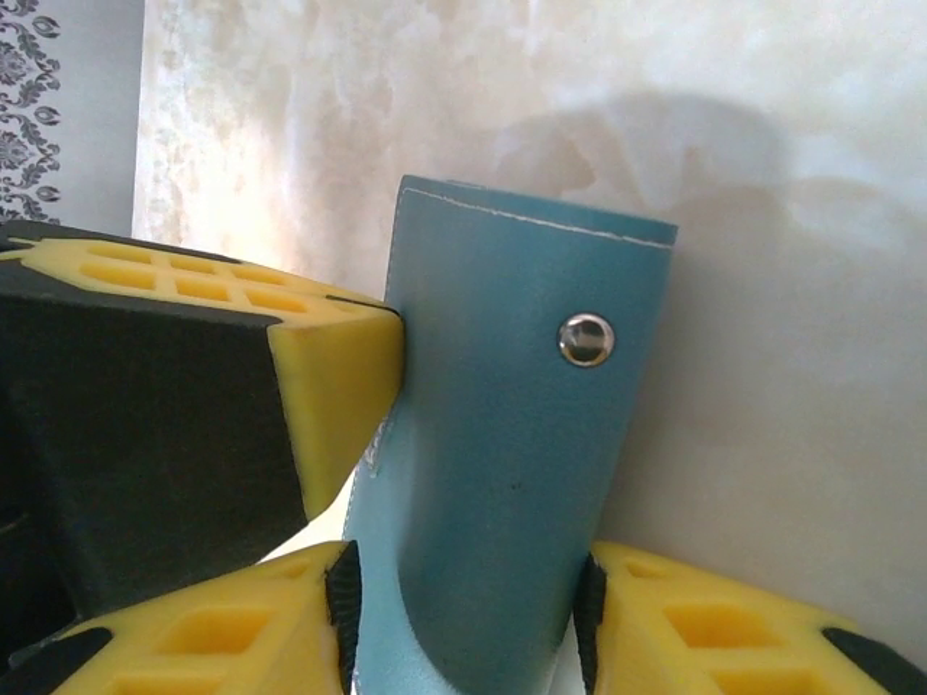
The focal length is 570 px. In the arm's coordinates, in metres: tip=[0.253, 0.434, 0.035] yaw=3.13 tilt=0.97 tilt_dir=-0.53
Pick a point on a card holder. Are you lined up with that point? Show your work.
Card holder: at (509, 478)
Spot straight below the gripper: (467, 568)
Error right in the image ~ 0.015 m
Error up in the image ~ 0.018 m
Image right, in the arm's axes = (cos(yaw), sin(yaw)) = (cos(3.13), sin(3.13)) = (-1.000, 0.012)
Image up, in the arm's axes = (-sin(yaw), cos(yaw)) = (-0.012, -1.000)
Move = error right * image right + error up * image up = 0.015 * (-1.000, 0.012) + 0.018 * (-0.012, -1.000) = (-0.015, -0.018) m
Target = tip + move = (0.253, 0.434) + (-0.015, -0.018) = (0.238, 0.416) m
Length of the move = sqrt((-0.015)**2 + (-0.018)**2) = 0.023 m
Lined up (within 0.02 m)? 0.023 >= 0.02, so no
